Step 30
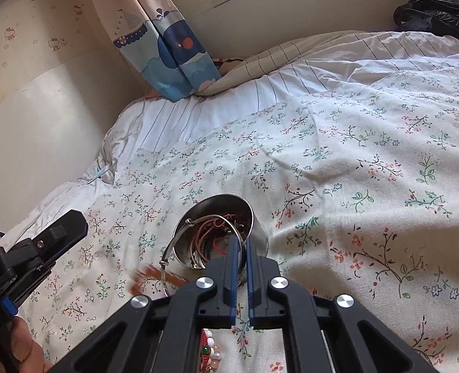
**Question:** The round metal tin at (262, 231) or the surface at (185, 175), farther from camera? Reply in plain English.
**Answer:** Of the round metal tin at (262, 231) and the surface at (185, 175), the more remote from the camera is the surface at (185, 175).

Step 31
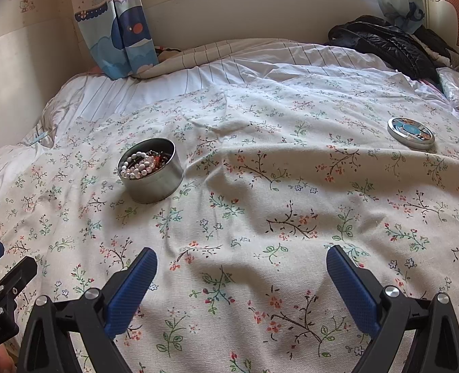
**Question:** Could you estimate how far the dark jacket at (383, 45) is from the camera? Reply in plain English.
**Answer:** The dark jacket at (383, 45) sits 0.516 m from the camera.

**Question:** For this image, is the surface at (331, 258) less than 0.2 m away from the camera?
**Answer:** Yes

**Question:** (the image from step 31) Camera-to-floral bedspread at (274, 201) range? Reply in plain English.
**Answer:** Measured from the camera, the floral bedspread at (274, 201) is 0.229 m away.

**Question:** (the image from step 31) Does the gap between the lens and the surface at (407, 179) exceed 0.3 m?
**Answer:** No

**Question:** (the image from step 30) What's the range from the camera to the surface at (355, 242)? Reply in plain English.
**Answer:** Along the camera's viewing axis, the surface at (355, 242) is 0.141 m out.

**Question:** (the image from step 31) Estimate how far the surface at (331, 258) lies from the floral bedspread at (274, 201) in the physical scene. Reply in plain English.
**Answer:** The estimated distance from the surface at (331, 258) to the floral bedspread at (274, 201) is 0.130 m.

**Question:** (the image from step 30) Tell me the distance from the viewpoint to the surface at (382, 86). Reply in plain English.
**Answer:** From the look of it, the surface at (382, 86) is 0.322 m from the camera.

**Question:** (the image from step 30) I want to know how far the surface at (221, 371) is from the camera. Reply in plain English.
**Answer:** The estimated depth of the surface at (221, 371) from the camera is 0.129 m.

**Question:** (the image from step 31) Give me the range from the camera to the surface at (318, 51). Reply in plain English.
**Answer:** The surface at (318, 51) appears at a camera distance of 0.618 m.

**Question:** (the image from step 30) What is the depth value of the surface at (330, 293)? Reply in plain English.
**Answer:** From the lens, the surface at (330, 293) is about 0.139 m away.

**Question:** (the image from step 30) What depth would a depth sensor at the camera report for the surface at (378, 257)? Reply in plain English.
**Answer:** The estimated depth of the surface at (378, 257) from the camera is 0.126 m.

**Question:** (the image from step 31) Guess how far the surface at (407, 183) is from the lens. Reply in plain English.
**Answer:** The surface at (407, 183) is at a depth of 0.194 m.

